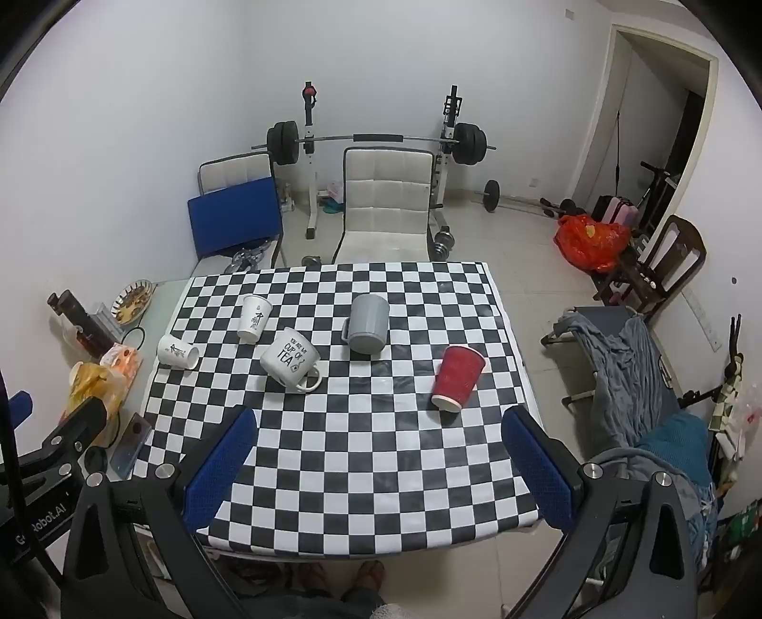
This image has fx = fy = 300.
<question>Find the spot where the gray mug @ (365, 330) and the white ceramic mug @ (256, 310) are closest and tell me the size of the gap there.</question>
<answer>7.3 inches.</answer>
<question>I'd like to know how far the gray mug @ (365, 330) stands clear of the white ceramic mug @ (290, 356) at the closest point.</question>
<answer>2.6 inches.</answer>
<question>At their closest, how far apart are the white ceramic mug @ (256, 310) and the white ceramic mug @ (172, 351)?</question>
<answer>4.4 inches.</answer>
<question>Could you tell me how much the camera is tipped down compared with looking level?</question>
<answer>50 degrees.</answer>
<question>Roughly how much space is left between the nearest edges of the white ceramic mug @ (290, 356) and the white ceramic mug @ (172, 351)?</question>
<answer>7.8 inches.</answer>
